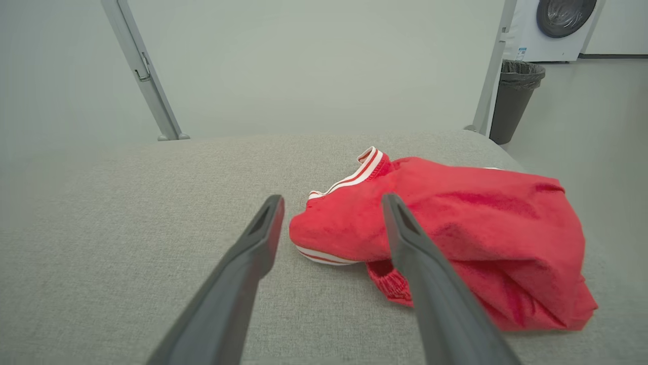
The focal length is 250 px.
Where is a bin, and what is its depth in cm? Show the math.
Pixel: (519, 99)
Endpoints: (511, 138), (524, 62)
Size in pixels = √((524 - 511)² + (138 - 62)²) = 77 px
Real size ≈ 27.9 cm
Distance from the camera = focal length · real size / size in pixels = 250 · 27.9 / 77 = 90.6 cm
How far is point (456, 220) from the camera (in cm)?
16.9
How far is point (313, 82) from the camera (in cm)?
66.9
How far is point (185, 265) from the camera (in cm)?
23.9
